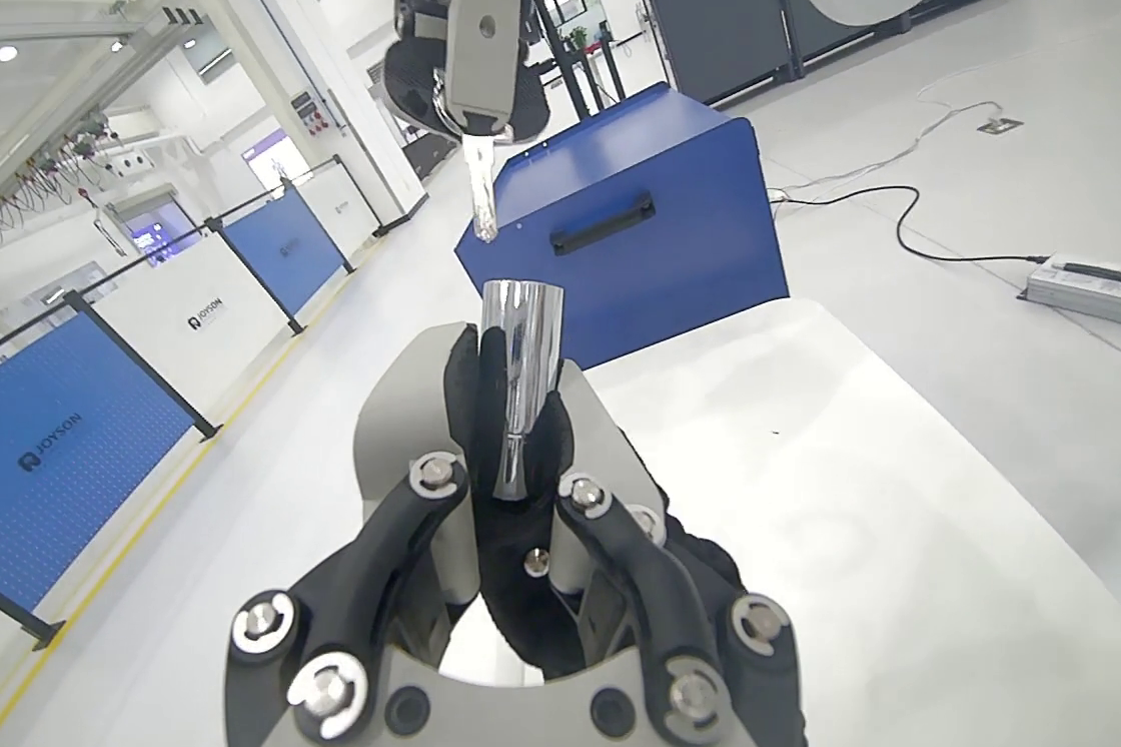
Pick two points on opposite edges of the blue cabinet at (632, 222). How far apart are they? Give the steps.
Actual size ≈ 40.5 cm
Endpoints: (472, 281), (762, 175)
Size in pixels = √((762 − 472)² + (281 − 175)²) = 309 px
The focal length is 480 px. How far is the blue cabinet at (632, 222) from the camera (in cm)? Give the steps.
Depth = focal length × actual size ÷ size in pixels = 480 × 40.5 ÷ 309 = 62.9 cm
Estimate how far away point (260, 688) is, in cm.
6.2
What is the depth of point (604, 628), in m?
0.08
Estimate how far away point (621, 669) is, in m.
0.06
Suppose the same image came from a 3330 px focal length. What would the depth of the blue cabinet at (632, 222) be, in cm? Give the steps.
Depth = focal length × actual size ÷ size in pixels = 3330 × 40.5 ÷ 309 = 436.5 cm
